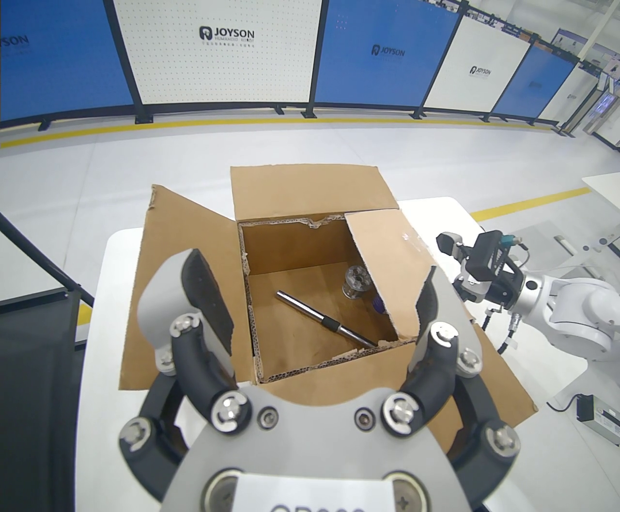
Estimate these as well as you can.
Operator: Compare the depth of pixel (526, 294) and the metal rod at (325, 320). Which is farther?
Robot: The metal rod at (325, 320).
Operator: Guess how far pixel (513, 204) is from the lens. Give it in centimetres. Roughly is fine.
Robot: 200 cm.
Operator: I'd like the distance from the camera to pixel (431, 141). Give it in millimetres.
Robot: 2448 mm.
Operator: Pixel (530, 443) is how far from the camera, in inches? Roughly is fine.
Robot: 36 in.
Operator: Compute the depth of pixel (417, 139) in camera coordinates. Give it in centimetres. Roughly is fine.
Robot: 240 cm.
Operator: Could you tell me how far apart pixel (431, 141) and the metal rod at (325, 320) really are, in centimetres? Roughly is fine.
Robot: 272 cm.
